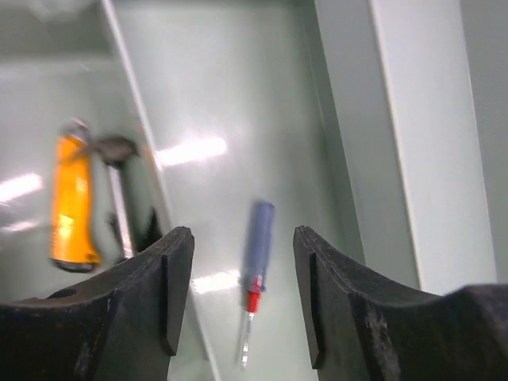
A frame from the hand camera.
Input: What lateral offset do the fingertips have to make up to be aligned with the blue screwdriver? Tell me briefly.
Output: Something like 9 mm right.
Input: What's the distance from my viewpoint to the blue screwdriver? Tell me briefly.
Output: It's about 247 mm away.
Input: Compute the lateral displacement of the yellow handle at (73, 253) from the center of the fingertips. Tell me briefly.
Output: Estimate: 162 mm left.
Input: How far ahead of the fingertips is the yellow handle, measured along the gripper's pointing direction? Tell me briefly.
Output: 60 mm from the fingertips.
